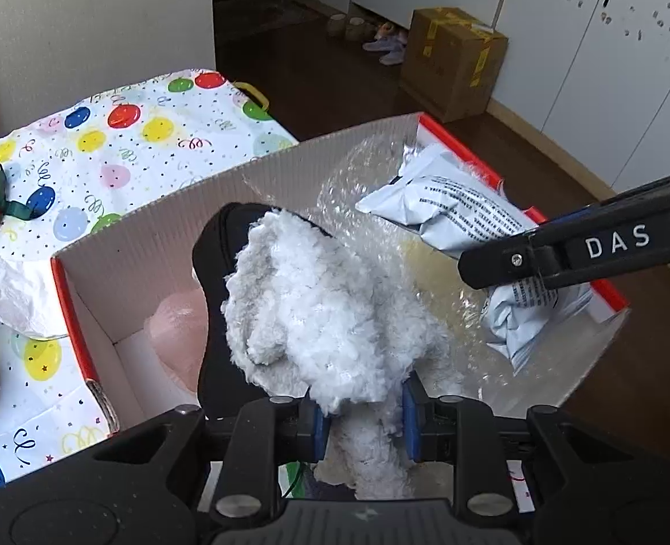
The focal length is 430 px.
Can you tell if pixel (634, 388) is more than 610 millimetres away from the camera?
yes

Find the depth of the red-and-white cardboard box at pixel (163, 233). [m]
0.255 metres

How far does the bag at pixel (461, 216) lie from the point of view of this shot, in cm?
18.7 centimetres

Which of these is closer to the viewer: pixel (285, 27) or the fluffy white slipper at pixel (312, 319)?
the fluffy white slipper at pixel (312, 319)

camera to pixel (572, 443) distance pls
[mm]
77 millimetres

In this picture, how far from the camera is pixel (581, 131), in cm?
153.3 centimetres

